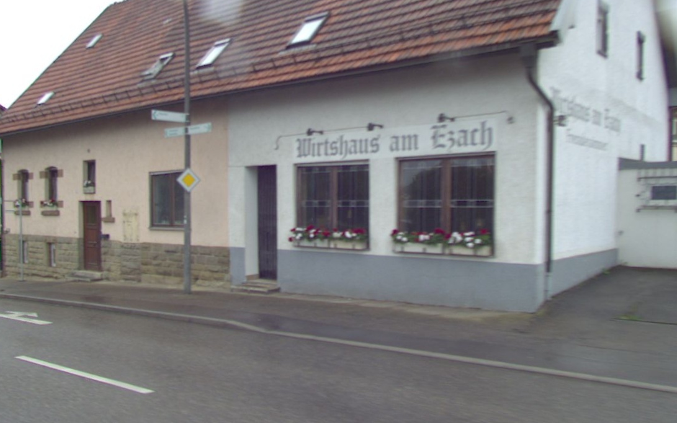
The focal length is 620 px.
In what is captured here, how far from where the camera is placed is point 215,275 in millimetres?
15214

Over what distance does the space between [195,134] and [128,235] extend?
505 cm

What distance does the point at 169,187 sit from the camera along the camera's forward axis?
1633 centimetres

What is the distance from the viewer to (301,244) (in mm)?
13314

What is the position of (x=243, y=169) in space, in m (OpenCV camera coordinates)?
(-2.27, -0.98, 14.62)

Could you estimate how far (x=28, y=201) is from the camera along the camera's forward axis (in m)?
21.4

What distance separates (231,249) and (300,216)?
7.42 ft

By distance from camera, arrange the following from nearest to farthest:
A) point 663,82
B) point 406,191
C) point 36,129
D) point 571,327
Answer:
point 571,327 → point 406,191 → point 663,82 → point 36,129

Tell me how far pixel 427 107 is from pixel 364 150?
155 cm

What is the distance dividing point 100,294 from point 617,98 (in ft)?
42.6

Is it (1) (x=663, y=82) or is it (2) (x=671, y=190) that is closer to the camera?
(2) (x=671, y=190)

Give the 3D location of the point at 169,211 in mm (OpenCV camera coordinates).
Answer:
(-4553, -4, 16364)

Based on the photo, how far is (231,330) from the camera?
10.2 meters

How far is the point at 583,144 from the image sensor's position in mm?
12225

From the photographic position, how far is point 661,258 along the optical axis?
13882mm

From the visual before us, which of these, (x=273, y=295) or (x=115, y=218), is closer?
(x=273, y=295)

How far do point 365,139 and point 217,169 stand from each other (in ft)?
14.6

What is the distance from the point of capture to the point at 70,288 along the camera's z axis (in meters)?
17.8

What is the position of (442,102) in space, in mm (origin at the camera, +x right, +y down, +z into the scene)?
(1849, -1911, 11478)

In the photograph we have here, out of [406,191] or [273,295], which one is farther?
[273,295]

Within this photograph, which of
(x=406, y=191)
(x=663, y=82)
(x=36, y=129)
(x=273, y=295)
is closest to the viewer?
(x=406, y=191)

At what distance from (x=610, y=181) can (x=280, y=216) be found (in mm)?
7127

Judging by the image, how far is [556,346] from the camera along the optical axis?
1033cm
